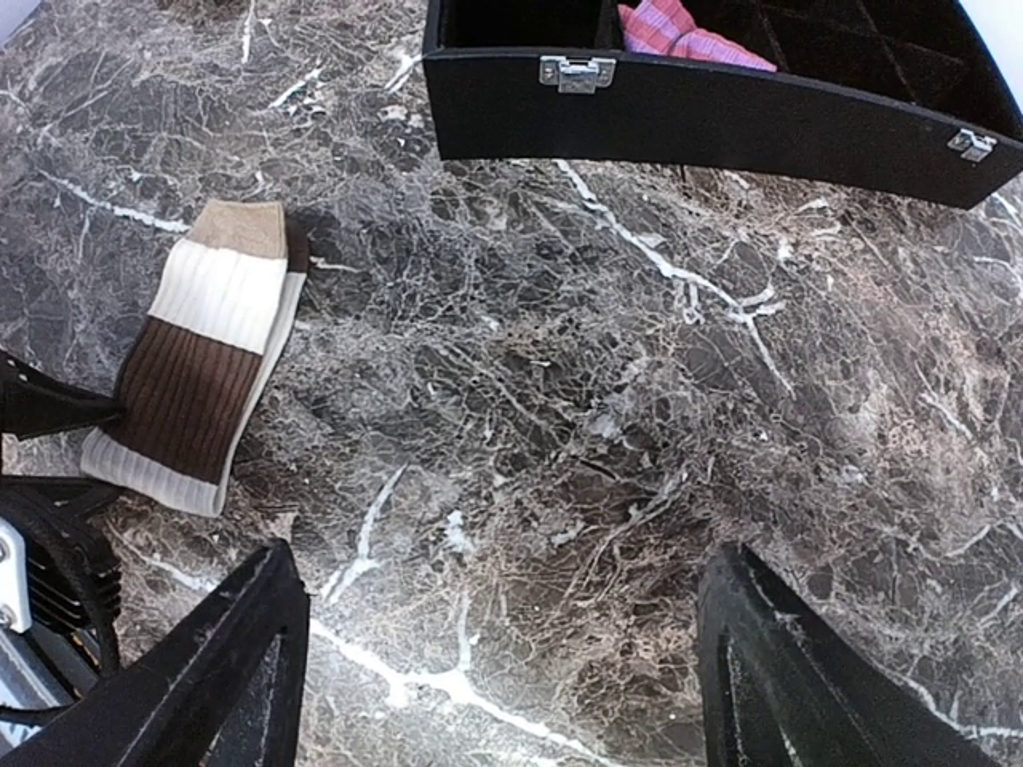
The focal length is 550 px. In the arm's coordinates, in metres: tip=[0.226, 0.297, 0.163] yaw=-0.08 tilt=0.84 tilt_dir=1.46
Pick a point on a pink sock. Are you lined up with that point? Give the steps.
Pink sock: pixel (680, 29)
Going straight down, the gripper lands at: (494, 538)
Offset right in the image ~ 0.092 m
Offset up in the image ~ 0.235 m
Image right, in the arm's axes = (cos(yaw), sin(yaw)) = (cos(-0.08), sin(-0.08)) = (0.997, -0.080)
Image up, in the arm's axes = (-sin(yaw), cos(yaw)) = (0.080, 0.997)
Move = offset right * image right + offset up * image up = 0.092 * (0.997, -0.080) + 0.235 * (0.080, 0.997) = (0.111, 0.227) m
New position = tip + move = (0.226, 0.297) + (0.111, 0.227) = (0.337, 0.524) m
Distance to move = sqrt(0.111**2 + 0.227**2) = 0.253 m
Lined up (within 0.02 m)? 0.253 >= 0.02, so no
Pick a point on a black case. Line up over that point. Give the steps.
Black case: pixel (720, 112)
Going straight down, the gripper lands at: (494, 538)
Offset right in the image ~ 0.104 m
Offset up in the image ~ 0.186 m
Image right, in the arm's axes = (cos(yaw), sin(yaw)) = (cos(-0.08), sin(-0.08)) = (0.997, -0.080)
Image up, in the arm's axes = (-sin(yaw), cos(yaw)) = (0.080, 0.997)
Move = offset right * image right + offset up * image up = 0.104 * (0.997, -0.080) + 0.186 * (0.080, 0.997) = (0.119, 0.177) m
New position = tip + move = (0.226, 0.297) + (0.119, 0.177) = (0.345, 0.474) m
Distance to move = sqrt(0.119**2 + 0.177**2) = 0.213 m
Already lined up (within 0.02 m)? 0.213 >= 0.02, so no
